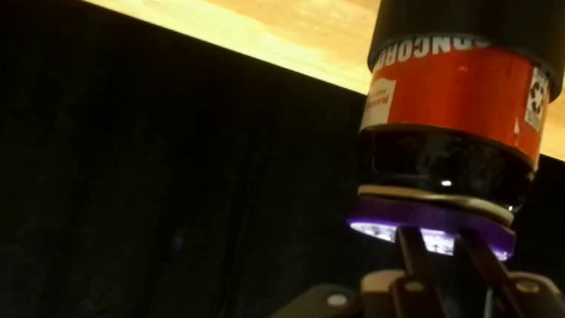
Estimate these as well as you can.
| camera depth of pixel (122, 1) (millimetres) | 405 |
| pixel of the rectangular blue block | Not in the image |
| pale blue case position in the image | Not found |
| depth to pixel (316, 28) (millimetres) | 371 |
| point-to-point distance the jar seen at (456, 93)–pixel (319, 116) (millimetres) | 485 |
